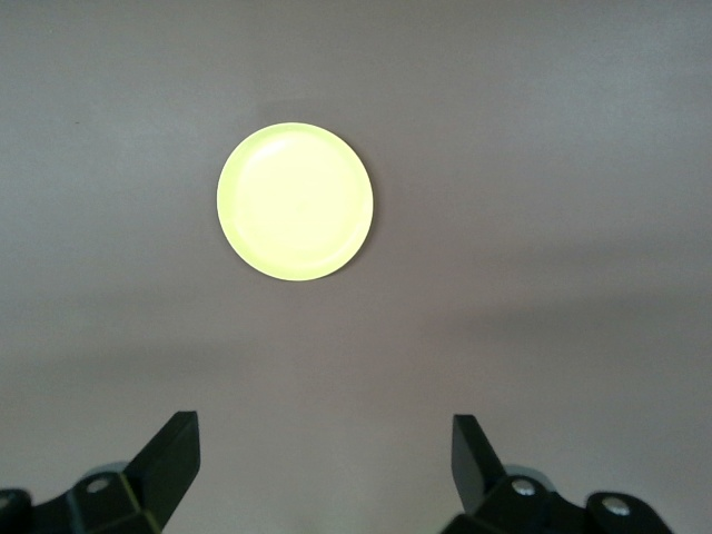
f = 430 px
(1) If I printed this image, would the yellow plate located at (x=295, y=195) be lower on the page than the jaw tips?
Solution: No
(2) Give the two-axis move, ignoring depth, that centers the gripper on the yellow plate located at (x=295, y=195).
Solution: Left 6.2 cm, then up 10.6 cm
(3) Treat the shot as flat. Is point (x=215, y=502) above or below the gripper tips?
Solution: Below
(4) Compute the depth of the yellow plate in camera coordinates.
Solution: Approximately 51.8 cm
